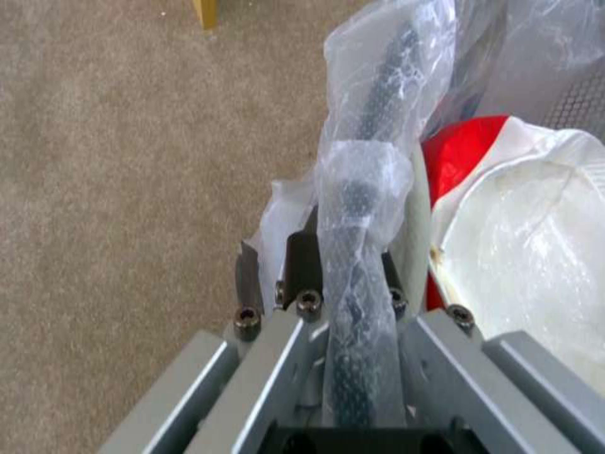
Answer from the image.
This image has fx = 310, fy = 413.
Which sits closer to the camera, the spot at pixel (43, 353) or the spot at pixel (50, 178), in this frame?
spot at pixel (43, 353)
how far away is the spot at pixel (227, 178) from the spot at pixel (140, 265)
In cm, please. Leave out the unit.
14.1
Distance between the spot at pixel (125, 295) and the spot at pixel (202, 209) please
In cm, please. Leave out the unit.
12.2
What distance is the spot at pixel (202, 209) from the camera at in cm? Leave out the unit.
41.5
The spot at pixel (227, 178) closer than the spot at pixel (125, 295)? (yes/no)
no
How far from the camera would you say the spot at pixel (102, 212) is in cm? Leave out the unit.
39.0
